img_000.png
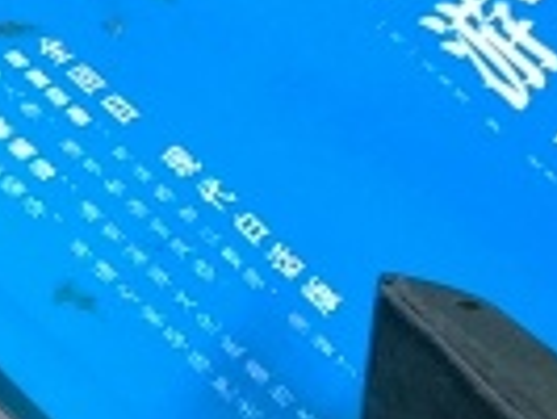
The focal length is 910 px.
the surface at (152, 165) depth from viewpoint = 13.2 cm
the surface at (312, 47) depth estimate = 16.8 cm
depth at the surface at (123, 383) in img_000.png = 10.5 cm
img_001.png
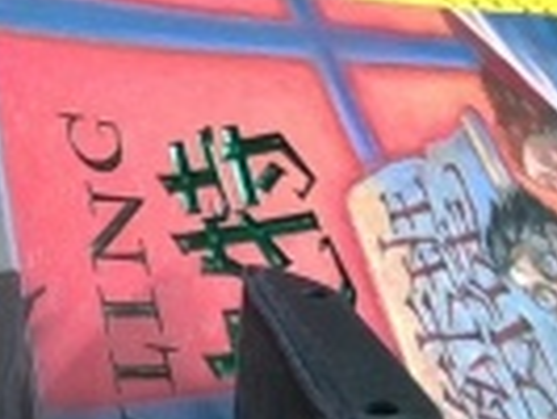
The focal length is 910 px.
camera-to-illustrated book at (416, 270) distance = 12.8 cm
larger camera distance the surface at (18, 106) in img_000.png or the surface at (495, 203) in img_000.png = The surface at (495, 203) in img_000.png
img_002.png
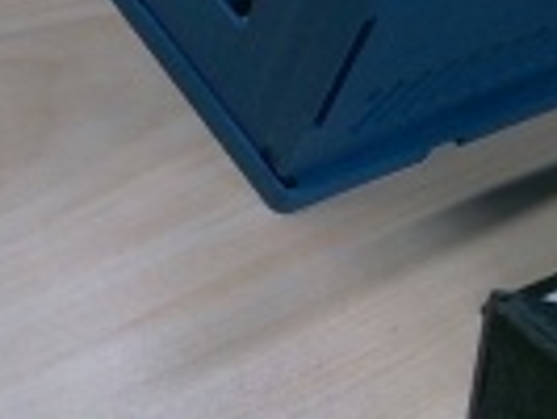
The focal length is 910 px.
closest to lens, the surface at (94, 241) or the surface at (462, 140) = The surface at (94, 241)
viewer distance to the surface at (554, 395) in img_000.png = 7.9 cm
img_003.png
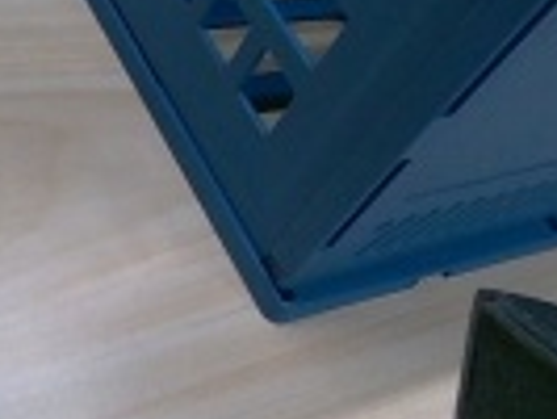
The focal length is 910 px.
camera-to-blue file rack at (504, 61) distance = 14.3 cm
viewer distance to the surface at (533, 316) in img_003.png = 9.6 cm
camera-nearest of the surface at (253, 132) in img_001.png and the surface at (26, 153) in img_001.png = The surface at (26, 153) in img_001.png
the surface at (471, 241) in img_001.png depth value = 13.8 cm
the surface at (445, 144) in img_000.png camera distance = 17.1 cm
